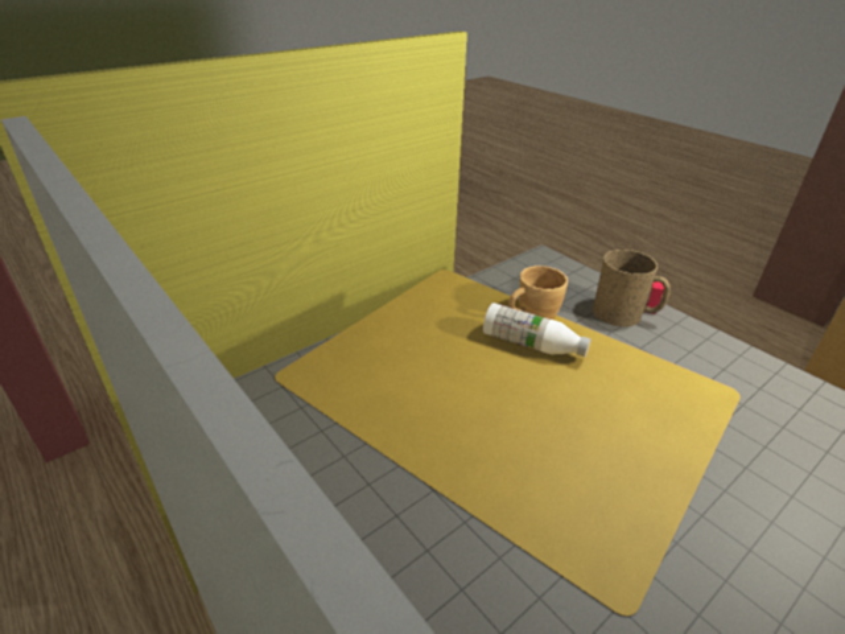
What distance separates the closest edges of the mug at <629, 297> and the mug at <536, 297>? ~6cm
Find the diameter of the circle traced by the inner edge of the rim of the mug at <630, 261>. ~8cm
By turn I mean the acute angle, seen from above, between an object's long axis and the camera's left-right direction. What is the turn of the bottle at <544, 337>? ~28°
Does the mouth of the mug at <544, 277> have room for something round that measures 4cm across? Yes
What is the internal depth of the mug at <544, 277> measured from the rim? ~7cm
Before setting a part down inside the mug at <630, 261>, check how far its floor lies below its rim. ~10cm
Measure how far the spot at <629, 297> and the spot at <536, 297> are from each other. ~15cm
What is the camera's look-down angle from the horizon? ~35°
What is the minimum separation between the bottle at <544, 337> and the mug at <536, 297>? ~1cm
